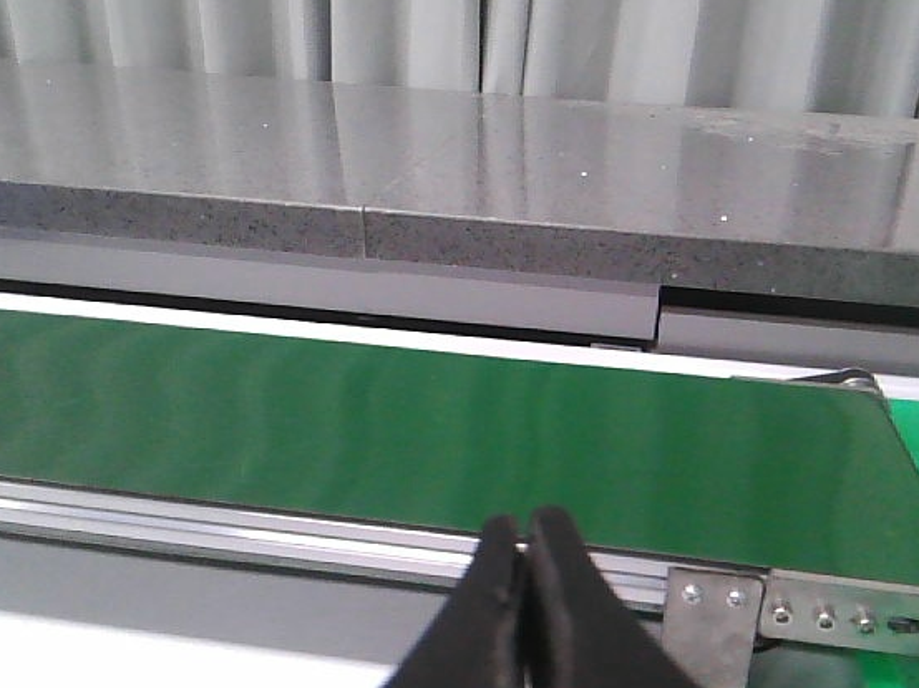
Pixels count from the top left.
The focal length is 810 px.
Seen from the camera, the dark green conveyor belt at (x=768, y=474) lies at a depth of 35.1 cm.
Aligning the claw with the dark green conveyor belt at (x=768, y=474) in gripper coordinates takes 10.2 cm right and 10.2 cm down.
